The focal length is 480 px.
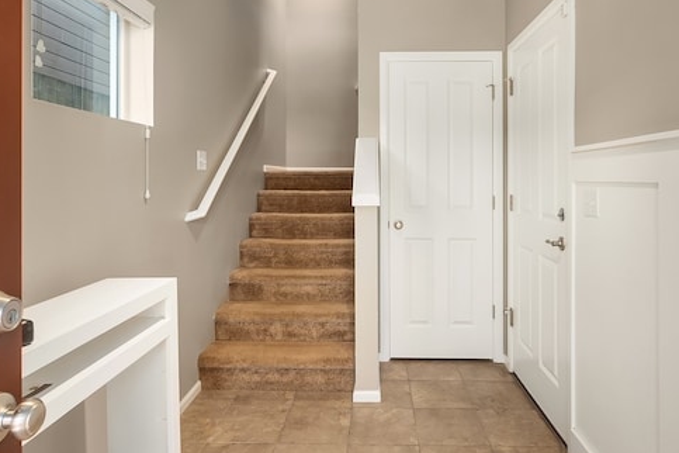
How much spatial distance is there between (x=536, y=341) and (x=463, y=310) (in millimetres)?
716

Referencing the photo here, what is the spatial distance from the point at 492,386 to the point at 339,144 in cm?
350

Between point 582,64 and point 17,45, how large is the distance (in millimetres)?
1930

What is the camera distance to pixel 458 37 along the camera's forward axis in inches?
124

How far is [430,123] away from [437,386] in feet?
5.52

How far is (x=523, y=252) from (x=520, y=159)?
0.56 metres

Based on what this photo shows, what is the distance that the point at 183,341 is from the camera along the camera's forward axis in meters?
2.58

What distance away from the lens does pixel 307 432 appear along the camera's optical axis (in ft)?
7.56

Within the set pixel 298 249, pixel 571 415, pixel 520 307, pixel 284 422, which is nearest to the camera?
pixel 571 415

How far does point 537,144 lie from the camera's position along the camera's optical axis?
8.18 ft

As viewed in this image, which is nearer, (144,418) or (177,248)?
(144,418)

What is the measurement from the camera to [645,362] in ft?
4.73

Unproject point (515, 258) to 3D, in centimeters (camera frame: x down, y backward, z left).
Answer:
(20, -297, -111)

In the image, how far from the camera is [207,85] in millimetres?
2927

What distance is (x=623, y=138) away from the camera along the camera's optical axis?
5.18 feet

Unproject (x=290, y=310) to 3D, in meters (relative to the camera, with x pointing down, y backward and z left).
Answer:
(0.53, -3.05, 0.31)

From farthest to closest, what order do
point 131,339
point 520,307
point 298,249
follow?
point 298,249 > point 520,307 > point 131,339

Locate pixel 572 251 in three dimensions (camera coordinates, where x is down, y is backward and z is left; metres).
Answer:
(0.10, -1.97, -0.99)

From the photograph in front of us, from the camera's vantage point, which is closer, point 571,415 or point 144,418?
point 144,418

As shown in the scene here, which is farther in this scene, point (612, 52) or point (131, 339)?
point (612, 52)

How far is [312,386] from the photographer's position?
9.01ft

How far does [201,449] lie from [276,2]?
4.02 meters

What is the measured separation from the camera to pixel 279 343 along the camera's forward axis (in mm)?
2987
